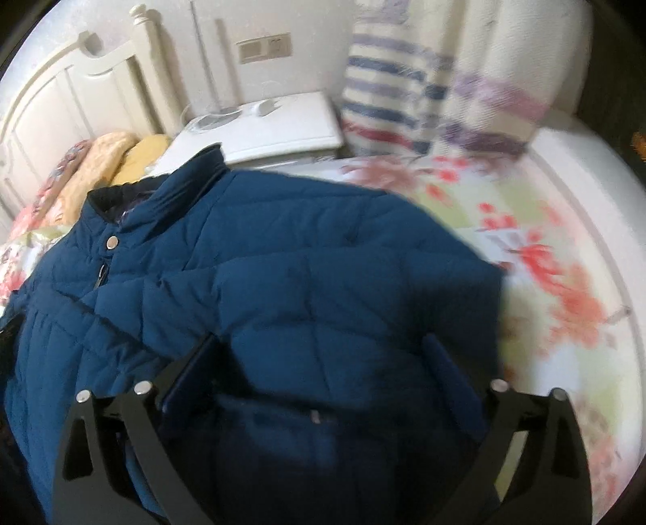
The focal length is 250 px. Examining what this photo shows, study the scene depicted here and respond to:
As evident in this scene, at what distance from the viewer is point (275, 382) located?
0.10 meters

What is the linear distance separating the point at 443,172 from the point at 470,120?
0.07m

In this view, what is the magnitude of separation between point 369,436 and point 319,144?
548mm

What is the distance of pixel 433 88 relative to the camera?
313mm

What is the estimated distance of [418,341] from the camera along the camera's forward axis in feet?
0.35

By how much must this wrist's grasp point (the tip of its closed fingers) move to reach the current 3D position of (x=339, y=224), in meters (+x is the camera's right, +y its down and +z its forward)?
(0.009, -0.061, 0.015)

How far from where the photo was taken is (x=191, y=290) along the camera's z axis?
4.71 inches

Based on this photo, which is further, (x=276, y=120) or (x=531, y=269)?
(x=276, y=120)

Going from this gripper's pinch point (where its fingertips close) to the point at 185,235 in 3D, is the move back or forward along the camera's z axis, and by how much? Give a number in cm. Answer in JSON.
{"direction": "forward", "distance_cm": 2.6}

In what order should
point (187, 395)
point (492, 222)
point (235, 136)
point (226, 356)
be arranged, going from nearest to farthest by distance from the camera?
point (187, 395) < point (226, 356) < point (492, 222) < point (235, 136)

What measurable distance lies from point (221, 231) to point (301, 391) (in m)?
0.11

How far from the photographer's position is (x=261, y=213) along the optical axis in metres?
0.16

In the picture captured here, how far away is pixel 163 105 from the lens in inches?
24.38

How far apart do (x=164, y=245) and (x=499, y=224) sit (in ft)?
0.86

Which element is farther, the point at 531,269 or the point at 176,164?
the point at 176,164

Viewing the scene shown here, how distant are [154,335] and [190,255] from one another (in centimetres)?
5.8

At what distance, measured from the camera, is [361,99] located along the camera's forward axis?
0.49m

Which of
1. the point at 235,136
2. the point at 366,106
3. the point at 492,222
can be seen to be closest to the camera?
the point at 492,222

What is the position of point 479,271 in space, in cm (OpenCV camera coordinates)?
(8.9, 0.3, 12.1)

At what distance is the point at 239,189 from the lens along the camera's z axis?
0.583 feet

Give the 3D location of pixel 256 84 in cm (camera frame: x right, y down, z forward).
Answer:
(-22.9, -63.5, 68.0)

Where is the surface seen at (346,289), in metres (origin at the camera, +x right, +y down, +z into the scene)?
(0.011, 0.011, 0.118)

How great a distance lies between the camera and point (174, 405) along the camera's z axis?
6.3 centimetres

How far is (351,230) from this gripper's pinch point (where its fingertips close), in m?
0.06

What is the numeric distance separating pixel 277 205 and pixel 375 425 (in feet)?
0.46

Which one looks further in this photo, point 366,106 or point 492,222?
point 366,106

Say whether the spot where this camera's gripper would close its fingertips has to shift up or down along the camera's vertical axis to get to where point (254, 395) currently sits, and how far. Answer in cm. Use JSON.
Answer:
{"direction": "down", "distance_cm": 1.9}
